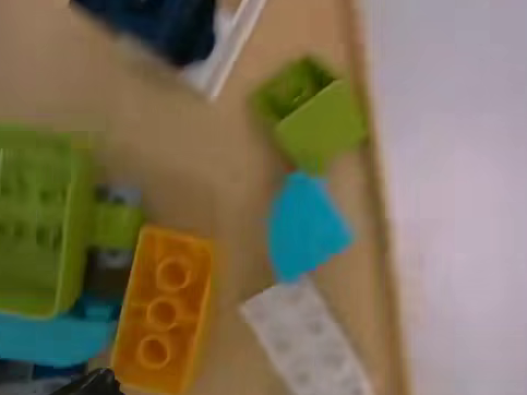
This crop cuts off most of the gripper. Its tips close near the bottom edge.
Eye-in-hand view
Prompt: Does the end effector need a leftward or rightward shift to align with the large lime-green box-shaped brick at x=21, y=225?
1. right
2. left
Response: 2

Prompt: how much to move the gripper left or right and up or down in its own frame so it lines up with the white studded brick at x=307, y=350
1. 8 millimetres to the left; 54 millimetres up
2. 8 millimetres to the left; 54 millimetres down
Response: 2

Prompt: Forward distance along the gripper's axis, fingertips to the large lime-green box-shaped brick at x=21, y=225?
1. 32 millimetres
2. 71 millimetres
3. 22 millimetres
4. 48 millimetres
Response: 2

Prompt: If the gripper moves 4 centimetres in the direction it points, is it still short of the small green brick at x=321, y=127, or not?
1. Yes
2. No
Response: 1

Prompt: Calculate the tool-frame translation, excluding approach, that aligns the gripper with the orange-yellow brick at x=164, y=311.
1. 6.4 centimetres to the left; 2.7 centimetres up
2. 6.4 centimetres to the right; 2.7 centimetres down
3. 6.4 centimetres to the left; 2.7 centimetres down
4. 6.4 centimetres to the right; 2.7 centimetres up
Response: 3

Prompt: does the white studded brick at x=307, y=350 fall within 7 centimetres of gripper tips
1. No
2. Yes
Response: 1

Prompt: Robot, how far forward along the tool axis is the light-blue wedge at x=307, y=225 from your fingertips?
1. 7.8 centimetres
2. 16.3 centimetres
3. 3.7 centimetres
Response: 1

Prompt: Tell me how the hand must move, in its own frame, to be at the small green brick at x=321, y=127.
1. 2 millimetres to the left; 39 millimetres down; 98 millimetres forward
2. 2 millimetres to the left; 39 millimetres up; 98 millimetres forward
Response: 2

